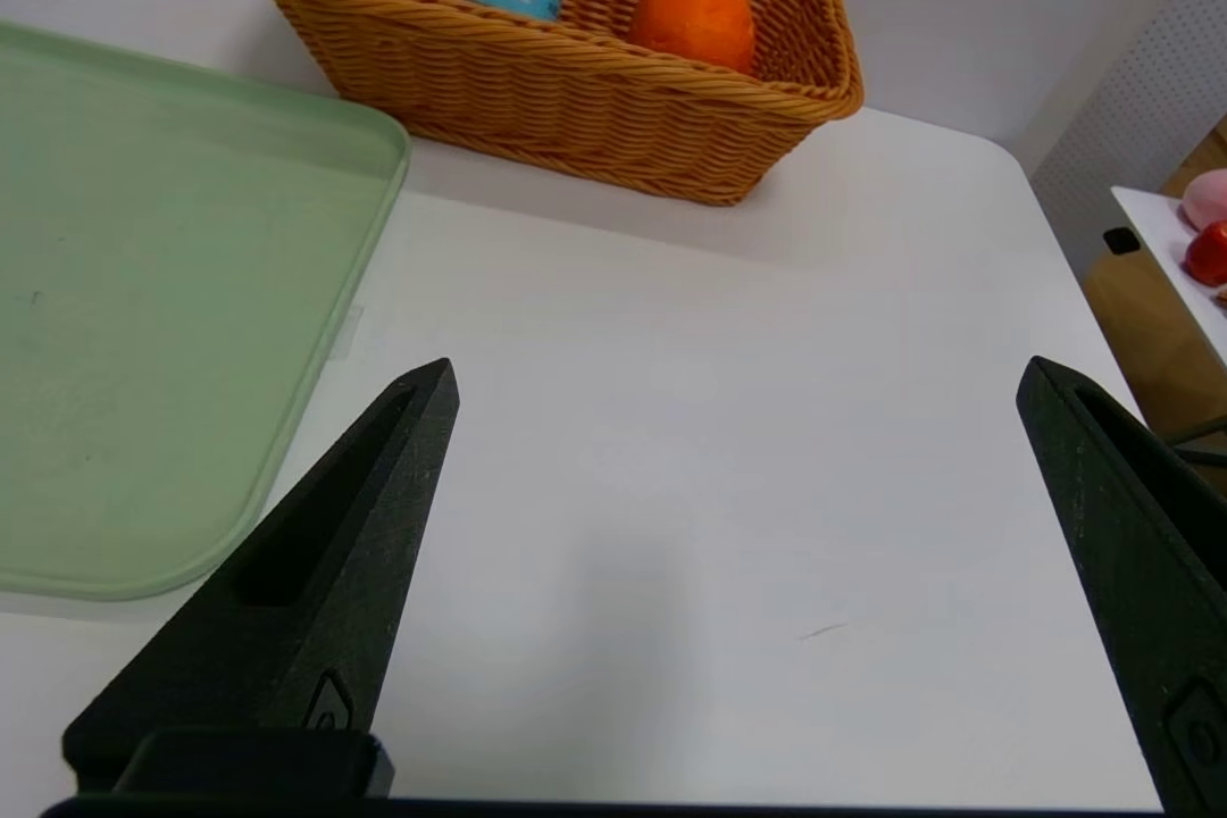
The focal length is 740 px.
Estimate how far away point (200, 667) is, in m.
0.073
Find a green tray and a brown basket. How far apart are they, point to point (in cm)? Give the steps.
Green tray: pixel (168, 194), depth ≈ 32.3 cm
Brown basket: pixel (536, 92), depth ≈ 35.6 cm
Gap across the image ≈ 16.7 cm
Depth gap = 35.6 - 32.3 = 3.3 cm
Total distance = sqrt(gap across the image^2 + depth gap^2) = sqrt(16.7^2 + 3.3^2) = 17.0 cm
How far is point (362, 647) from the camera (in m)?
0.093
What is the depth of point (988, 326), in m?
0.419
